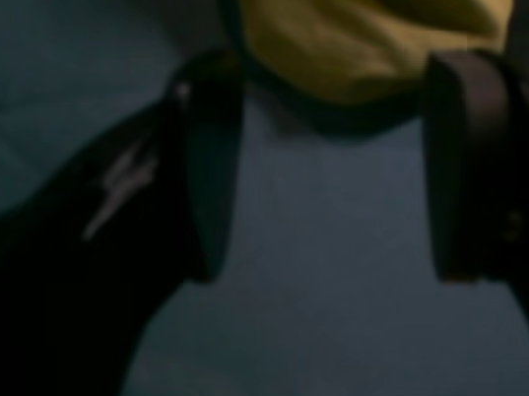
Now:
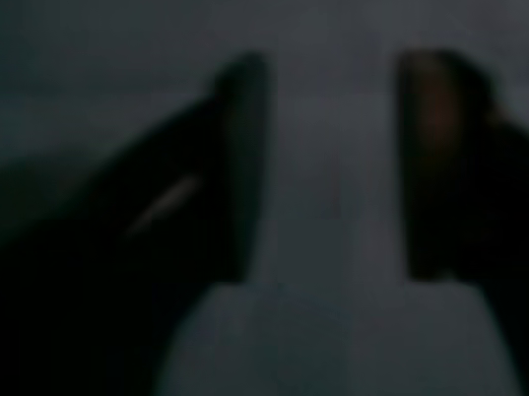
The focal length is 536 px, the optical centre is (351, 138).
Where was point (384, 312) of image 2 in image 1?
[247, 228]
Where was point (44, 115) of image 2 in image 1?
out of view
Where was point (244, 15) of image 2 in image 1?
[125, 48]
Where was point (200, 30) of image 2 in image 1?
[96, 61]
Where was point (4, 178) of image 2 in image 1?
out of view
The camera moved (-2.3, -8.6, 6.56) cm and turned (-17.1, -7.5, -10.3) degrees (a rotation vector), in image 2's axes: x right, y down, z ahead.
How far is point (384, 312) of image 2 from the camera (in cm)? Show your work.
In image 1: (247, 228)
Lens distortion: small
Without the rotation = (247, 228) rotated by (17.1, 7.5, 10.3) degrees = (319, 54)
Disparity in y = 54 - 312 = -258 px
Pixels from centre = 54 - 138 = -84 px
Depth = (focal length * move down - pixels from centre * move ahead) / disparity = (536 * (-8.6) - (-84) * 6.56) / (-258) = (-4609.6 - (-551.04)) / (-258) = -4058.56 / (-258) = 15.7 cm
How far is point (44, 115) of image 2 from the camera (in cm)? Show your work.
In image 1: out of view, so can't triangulate
Depth ≈ 15.3 cm
